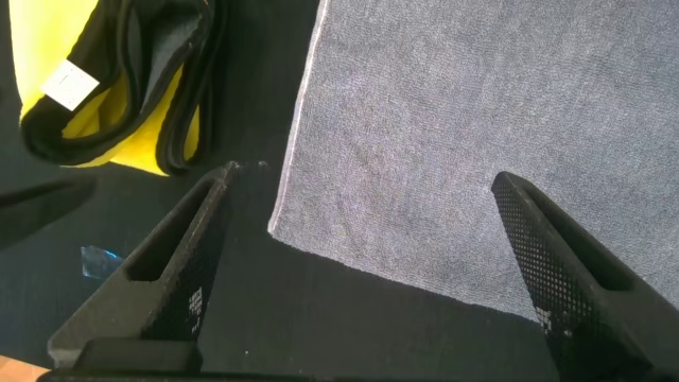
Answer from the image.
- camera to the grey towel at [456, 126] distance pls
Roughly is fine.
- about 228mm
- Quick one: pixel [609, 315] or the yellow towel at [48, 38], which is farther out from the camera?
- the yellow towel at [48, 38]
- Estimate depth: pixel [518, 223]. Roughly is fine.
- about 110mm
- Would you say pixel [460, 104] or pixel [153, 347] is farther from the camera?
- pixel [460, 104]
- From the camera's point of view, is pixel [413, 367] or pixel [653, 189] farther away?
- pixel [413, 367]
